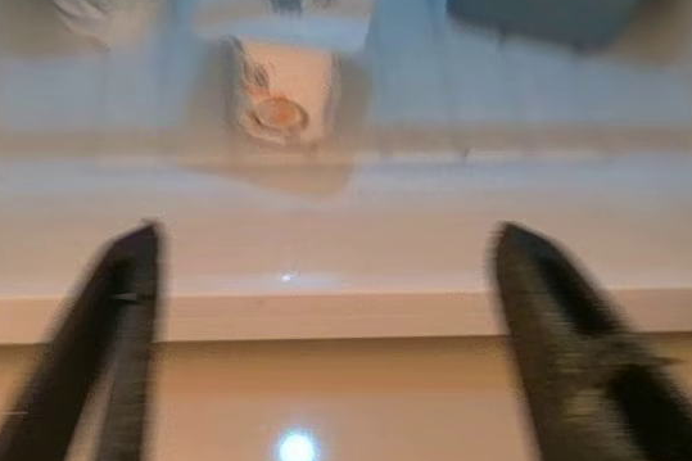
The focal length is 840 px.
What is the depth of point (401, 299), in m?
0.314
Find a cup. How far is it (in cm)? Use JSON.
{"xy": [285, 102], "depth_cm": 32.8}
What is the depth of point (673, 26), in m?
0.347
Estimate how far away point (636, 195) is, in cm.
33.0
